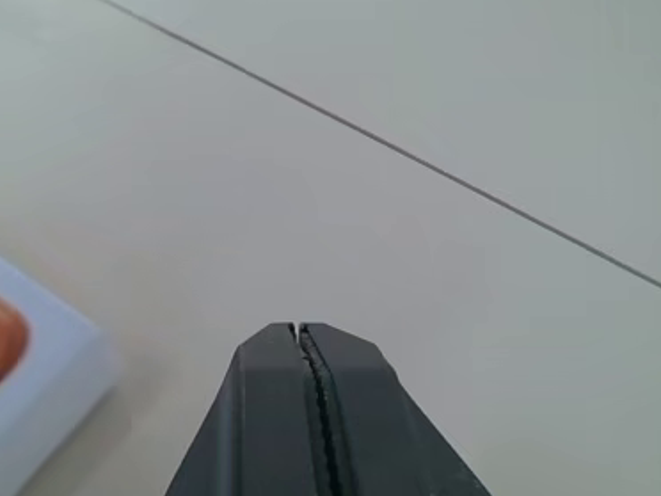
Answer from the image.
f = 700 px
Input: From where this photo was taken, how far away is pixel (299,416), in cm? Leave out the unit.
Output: 7.0
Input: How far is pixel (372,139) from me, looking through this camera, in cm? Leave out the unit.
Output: 26.0
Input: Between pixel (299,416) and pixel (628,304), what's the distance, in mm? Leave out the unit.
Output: 177
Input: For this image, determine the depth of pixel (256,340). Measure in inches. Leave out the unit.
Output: 3.3
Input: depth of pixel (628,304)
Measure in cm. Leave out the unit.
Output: 22.1
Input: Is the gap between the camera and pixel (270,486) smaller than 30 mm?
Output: No
